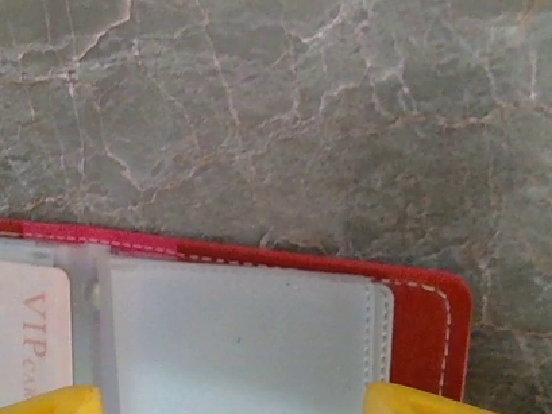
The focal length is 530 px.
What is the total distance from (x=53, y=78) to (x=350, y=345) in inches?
3.51

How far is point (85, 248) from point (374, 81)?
0.074 metres

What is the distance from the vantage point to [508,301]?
4.00 inches

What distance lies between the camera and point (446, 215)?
0.102 meters

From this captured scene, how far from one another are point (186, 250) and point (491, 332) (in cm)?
6.3

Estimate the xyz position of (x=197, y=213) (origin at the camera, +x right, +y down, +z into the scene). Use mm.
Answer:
(-17, 1, 115)

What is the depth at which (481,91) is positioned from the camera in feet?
0.320

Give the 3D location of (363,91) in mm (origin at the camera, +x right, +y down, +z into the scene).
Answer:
(17, -22, 102)

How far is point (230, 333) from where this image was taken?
0.115m

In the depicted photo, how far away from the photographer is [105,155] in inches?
4.65

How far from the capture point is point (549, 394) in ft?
0.335

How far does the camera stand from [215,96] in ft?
0.360

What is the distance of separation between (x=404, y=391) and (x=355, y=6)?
0.227 ft

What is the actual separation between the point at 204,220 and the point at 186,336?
27 millimetres

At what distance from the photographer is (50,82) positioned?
11.9 centimetres

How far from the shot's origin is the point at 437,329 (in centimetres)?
10.4

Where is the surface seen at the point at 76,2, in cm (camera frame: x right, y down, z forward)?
(-4.5, -4.6, 11.5)

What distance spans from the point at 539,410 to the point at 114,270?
92 millimetres
